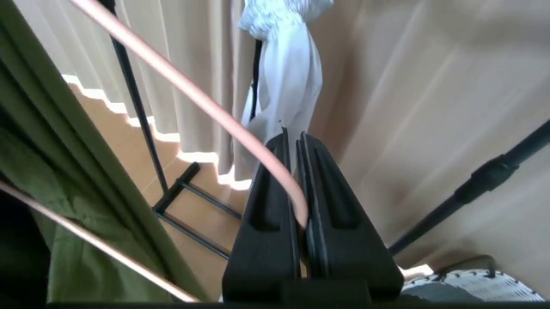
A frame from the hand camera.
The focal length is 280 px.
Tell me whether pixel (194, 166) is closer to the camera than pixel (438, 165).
no
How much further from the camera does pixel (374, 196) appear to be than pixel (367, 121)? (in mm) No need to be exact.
180 millimeters
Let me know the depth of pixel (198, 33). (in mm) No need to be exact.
710 millimeters
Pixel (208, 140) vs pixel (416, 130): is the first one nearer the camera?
no
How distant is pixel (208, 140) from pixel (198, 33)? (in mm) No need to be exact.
516 millimeters
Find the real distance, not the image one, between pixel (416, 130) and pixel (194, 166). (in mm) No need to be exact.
888 millimeters
